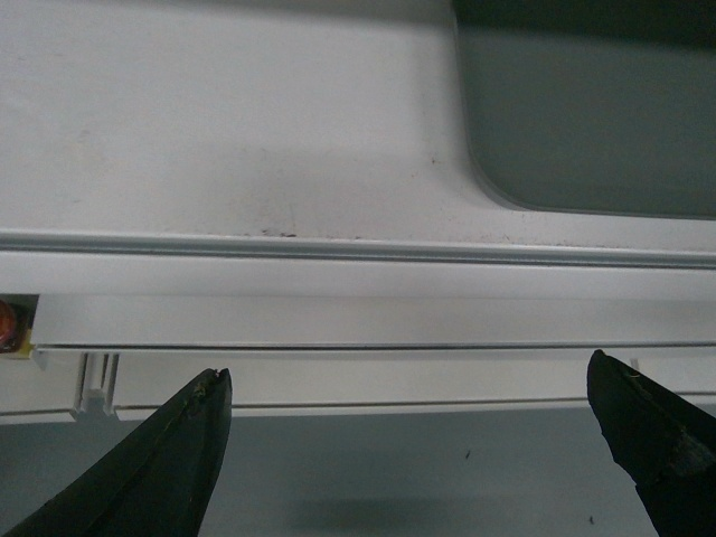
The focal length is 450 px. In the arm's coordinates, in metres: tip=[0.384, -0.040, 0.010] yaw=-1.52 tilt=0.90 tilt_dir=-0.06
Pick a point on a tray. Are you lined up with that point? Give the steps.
Tray: pixel (593, 112)
Going straight down, the gripper lands at: (365, 410)
Offset right in the image: about 0.130 m
Offset up in the image: about 0.156 m
Image right, in the arm's axes = (cos(yaw), sin(yaw)) = (cos(-1.52), sin(-1.52)) = (0.051, -0.999)
Image up, in the arm's axes = (-sin(yaw), cos(yaw)) = (0.999, 0.051)
Move = offset right * image right + offset up * image up = 0.130 * (0.051, -0.999) + 0.156 * (0.999, 0.051) = (0.162, -0.122) m
Goal = tip + move = (0.384, -0.040) + (0.162, -0.122) = (0.546, -0.162) m
Distance to move = sqrt(0.162^2 + (-0.122)^2) = 0.203 m
Lined up (within 0.02 m)? 0.203 >= 0.02, so no
